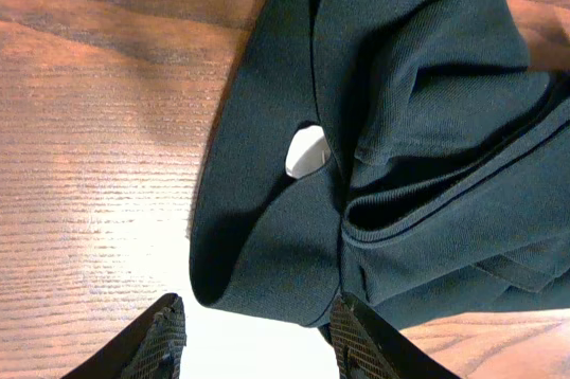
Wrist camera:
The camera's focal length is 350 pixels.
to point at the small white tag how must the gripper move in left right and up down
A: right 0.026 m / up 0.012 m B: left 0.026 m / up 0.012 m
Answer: A
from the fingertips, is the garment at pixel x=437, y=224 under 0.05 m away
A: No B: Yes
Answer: A
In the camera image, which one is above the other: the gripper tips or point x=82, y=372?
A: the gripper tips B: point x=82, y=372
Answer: A
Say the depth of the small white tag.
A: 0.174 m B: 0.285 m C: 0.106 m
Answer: A
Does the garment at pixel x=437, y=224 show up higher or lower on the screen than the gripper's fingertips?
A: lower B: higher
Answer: B
